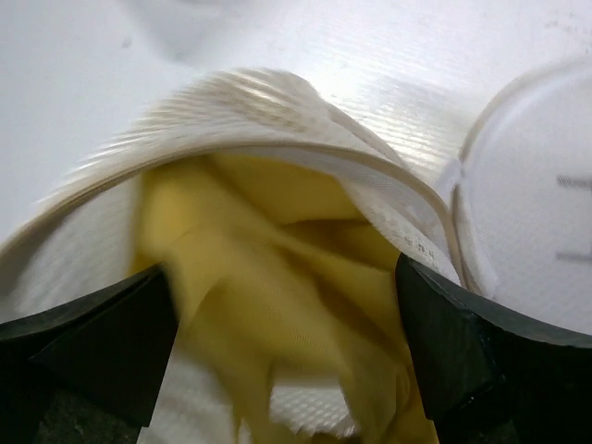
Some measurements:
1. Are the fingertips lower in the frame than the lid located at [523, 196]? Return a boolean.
True
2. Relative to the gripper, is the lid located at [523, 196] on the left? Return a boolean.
False
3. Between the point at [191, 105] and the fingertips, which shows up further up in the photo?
The point at [191, 105]
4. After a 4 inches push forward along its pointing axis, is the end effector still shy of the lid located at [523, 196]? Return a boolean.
False
